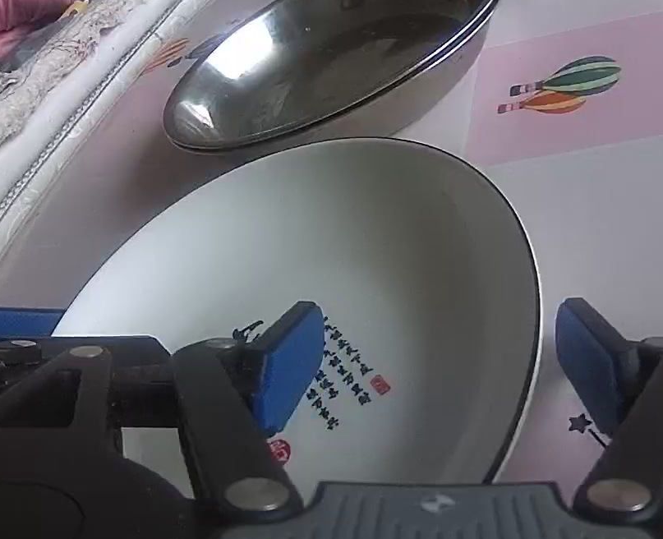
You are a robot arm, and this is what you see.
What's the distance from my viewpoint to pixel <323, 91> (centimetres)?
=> 32.5
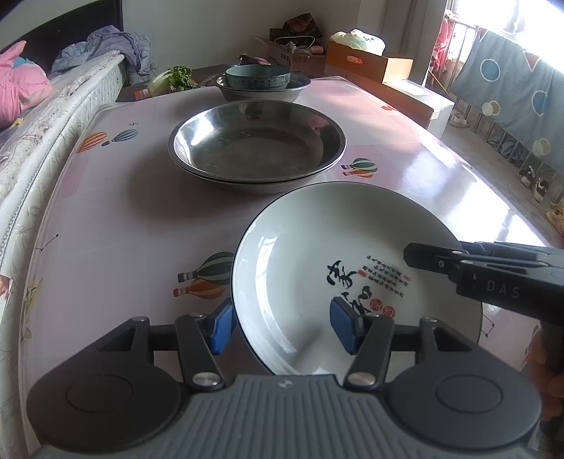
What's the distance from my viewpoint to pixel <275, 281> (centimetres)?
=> 17.0
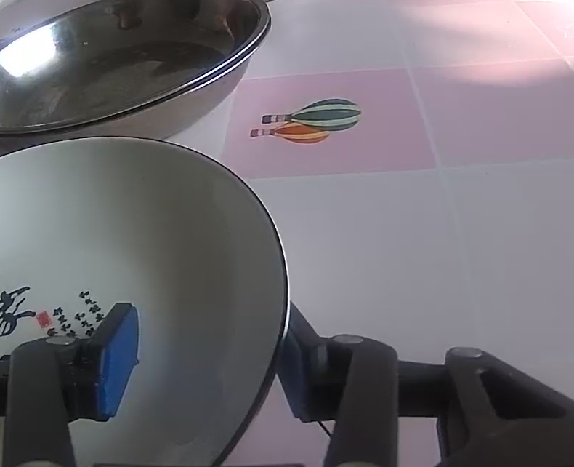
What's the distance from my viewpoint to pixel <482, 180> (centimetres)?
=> 23.2
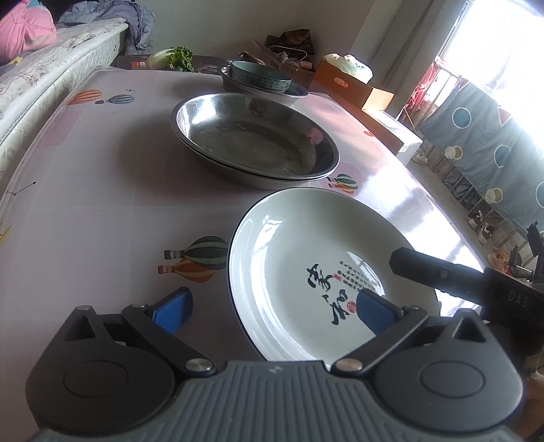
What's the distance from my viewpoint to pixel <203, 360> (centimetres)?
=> 6.2
